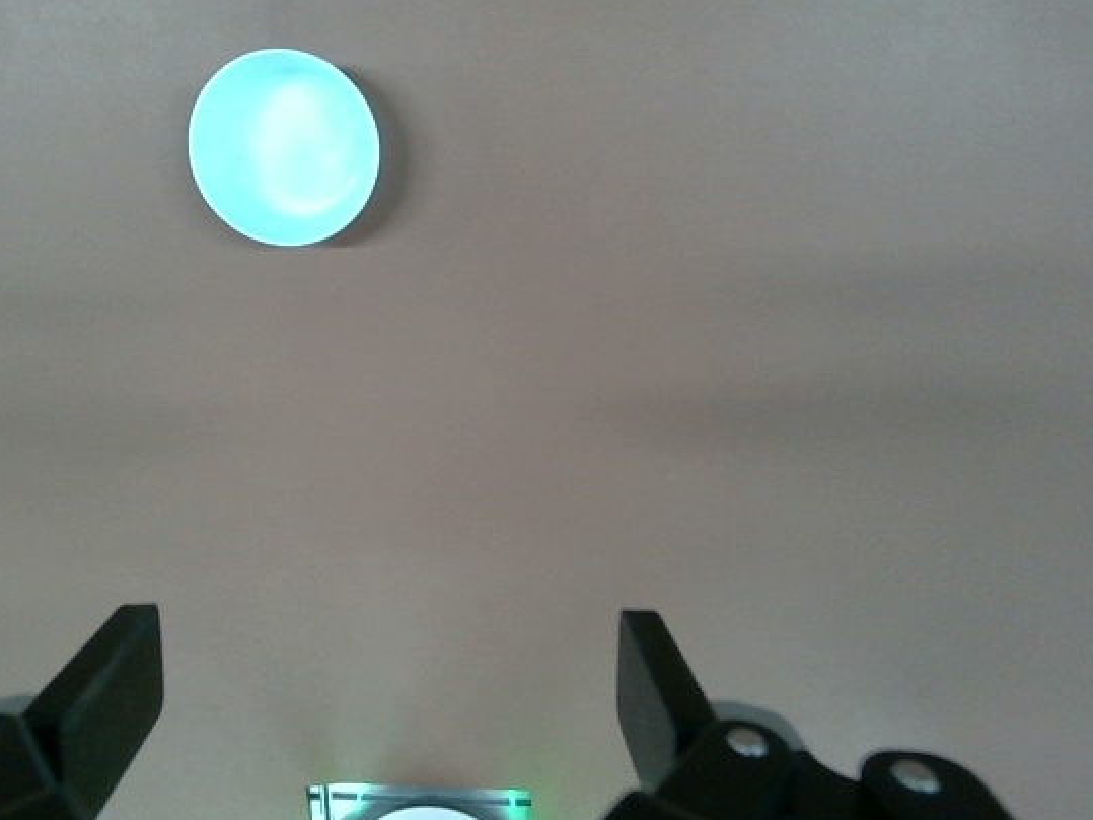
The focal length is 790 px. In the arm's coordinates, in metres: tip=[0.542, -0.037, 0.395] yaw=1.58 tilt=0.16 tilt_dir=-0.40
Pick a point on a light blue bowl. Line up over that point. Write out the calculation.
Light blue bowl: at (284, 147)
Spot straight below the gripper: (465, 277)
Offset right in the image ≈ -0.121 m
Offset up in the image ≈ 0.089 m
Image right, in the arm's axes = (cos(yaw), sin(yaw)) = (cos(1.58), sin(1.58)) = (-0.009, 1.000)
Image up, in the arm's axes = (-sin(yaw), cos(yaw)) = (-1.000, -0.009)
Move = offset right × image right + offset up × image up = -0.121 × (-0.009, 1.000) + 0.089 × (-1.000, -0.009) = (-0.088, -0.122) m
Goal = tip + move = (0.542, -0.037) + (-0.088, -0.122) = (0.454, -0.159) m
Length of the move = √((-0.088)² + (-0.122)²) = 0.150 m
Lined up before the move (within 0.02 m)? 0.150 ≥ 0.02, so no
